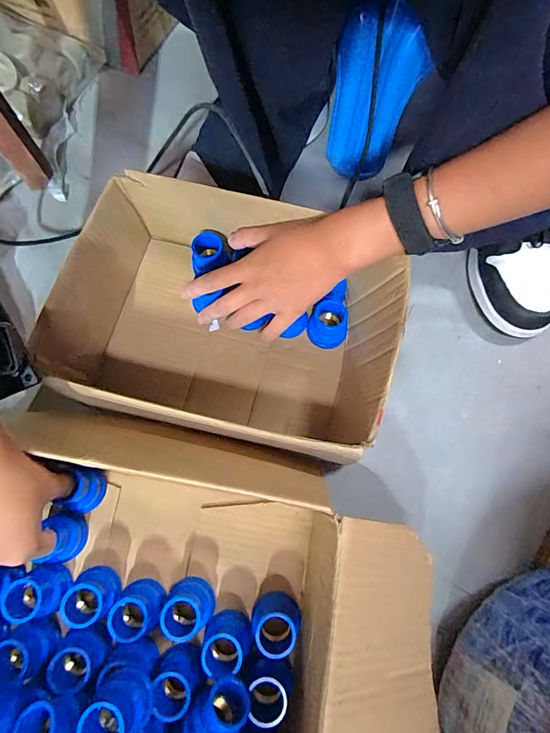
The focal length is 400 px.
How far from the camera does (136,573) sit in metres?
0.362

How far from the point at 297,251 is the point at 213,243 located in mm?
109

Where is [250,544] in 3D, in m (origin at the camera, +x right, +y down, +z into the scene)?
(-0.023, 0.164, 0.370)

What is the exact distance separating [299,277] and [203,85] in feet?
1.225

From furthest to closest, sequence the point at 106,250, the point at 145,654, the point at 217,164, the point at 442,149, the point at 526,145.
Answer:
the point at 217,164, the point at 106,250, the point at 145,654, the point at 442,149, the point at 526,145

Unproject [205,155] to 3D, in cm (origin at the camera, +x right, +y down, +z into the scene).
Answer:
(-7.6, -23.1, 43.9)

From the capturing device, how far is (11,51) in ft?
1.623

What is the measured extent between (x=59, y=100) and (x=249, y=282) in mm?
396

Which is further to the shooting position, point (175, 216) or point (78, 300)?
point (175, 216)

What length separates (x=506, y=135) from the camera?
26.1cm

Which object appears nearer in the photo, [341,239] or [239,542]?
[341,239]

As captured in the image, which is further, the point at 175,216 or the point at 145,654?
the point at 175,216

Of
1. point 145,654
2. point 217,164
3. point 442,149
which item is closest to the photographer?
point 442,149

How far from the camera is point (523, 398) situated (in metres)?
0.418

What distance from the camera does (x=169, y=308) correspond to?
440mm

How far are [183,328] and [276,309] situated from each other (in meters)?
0.116

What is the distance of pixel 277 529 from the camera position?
371 mm

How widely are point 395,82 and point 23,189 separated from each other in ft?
1.442

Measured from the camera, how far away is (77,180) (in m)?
0.495

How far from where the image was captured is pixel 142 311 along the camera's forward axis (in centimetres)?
43.7

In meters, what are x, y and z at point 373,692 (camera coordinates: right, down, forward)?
(0.062, 0.204, 0.250)

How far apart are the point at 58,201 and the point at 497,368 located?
542 millimetres

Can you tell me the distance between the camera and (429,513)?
378 mm
